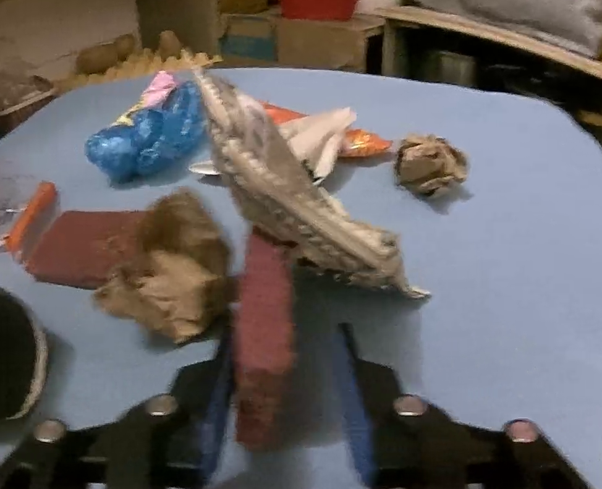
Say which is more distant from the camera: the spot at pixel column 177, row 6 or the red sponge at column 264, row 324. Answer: The spot at pixel column 177, row 6
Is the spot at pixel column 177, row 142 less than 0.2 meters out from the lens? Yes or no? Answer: No
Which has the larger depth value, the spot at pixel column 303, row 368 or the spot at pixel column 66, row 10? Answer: The spot at pixel column 66, row 10
